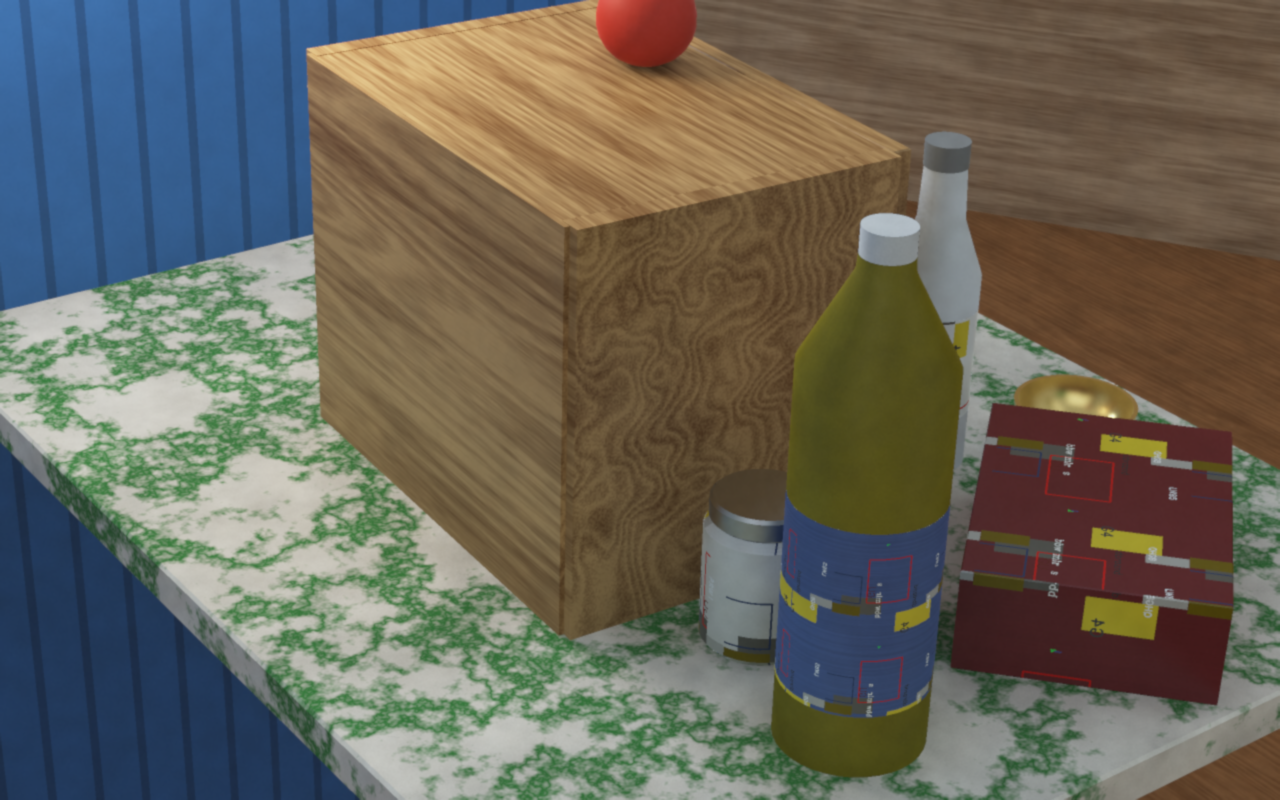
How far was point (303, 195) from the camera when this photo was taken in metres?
1.924

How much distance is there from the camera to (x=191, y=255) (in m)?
1.883

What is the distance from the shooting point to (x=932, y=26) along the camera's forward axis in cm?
388.0

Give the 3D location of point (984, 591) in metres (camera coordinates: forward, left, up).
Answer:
(1.377, -0.199, -0.111)

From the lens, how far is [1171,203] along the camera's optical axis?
3.867 metres

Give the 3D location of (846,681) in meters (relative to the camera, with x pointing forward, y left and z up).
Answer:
(1.279, -0.111, -0.151)

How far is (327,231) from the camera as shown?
5.183 feet

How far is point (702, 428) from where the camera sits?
1.410 metres

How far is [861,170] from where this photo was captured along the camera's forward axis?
54.96 inches

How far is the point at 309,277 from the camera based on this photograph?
1870 millimetres

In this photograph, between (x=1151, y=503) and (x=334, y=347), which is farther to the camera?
(x=334, y=347)

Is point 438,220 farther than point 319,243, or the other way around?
point 319,243

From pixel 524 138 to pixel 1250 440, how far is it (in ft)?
6.872

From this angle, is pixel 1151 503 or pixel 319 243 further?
pixel 319 243

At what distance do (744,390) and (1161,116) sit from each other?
255.6cm

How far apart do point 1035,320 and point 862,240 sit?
2466mm

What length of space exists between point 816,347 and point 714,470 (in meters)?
0.224
